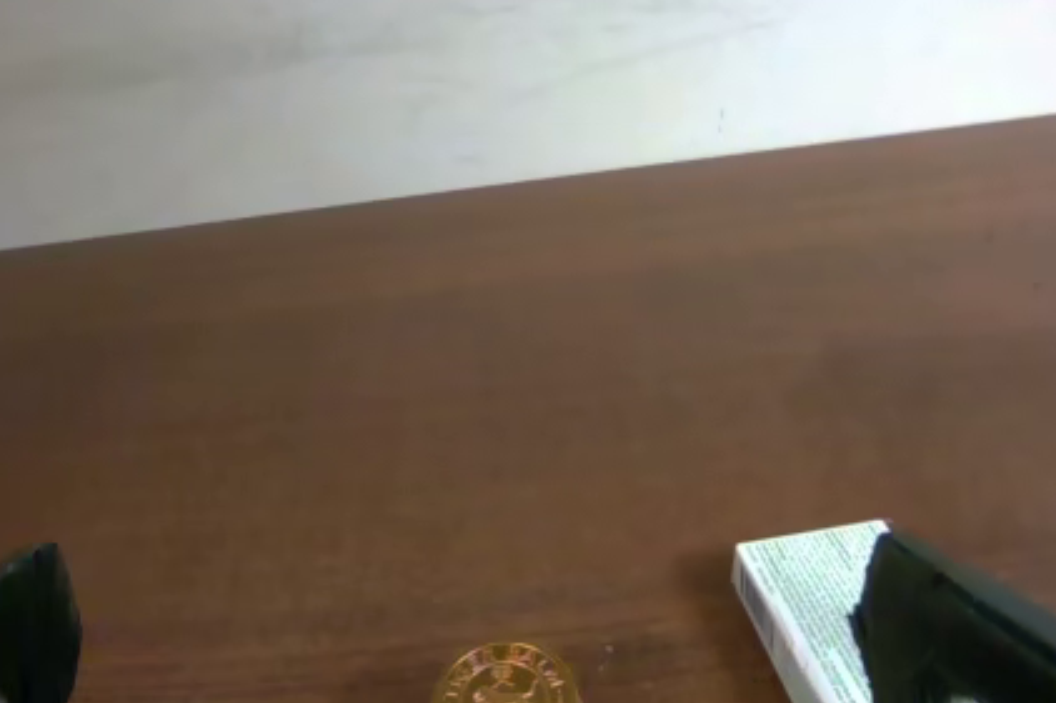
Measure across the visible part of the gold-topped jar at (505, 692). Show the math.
True size ≈ 3.7 cm
Edge pixels: (434, 692), (576, 692)
Size in pixels = 576 − 434 = 142 px
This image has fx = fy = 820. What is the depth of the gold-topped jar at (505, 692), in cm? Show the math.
Distance from the camera = focal length × true size / size in pixels = 820 × 3.7 / 142 = 21.4 cm
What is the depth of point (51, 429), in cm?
43.1
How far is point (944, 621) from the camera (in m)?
0.08
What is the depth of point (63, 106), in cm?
59.7
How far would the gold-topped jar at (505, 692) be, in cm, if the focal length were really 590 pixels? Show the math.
Distance from the camera = focal length × true size / size in pixels = 590 × 3.7 / 142 = 15.4 cm
